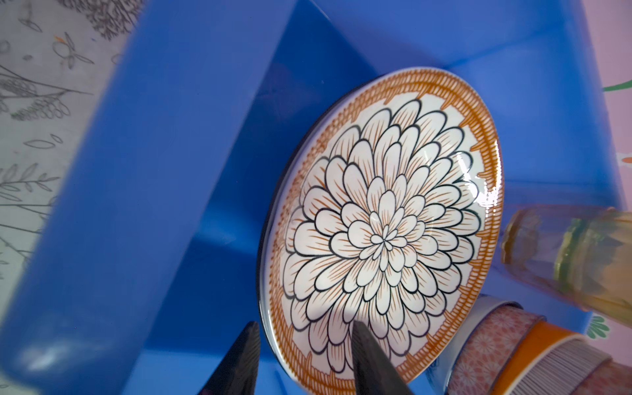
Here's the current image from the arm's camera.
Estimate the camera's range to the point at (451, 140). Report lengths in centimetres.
Estimated at 16.6 centimetres.

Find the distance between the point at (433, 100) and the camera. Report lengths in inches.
Roughly 5.4 inches from the viewpoint.

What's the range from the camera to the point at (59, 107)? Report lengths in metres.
I'd say 0.099 metres.

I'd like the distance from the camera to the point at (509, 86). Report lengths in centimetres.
It's about 12.5 centimetres away.

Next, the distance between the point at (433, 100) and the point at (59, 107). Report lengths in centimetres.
19.5 centimetres

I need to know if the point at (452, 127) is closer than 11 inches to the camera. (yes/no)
yes

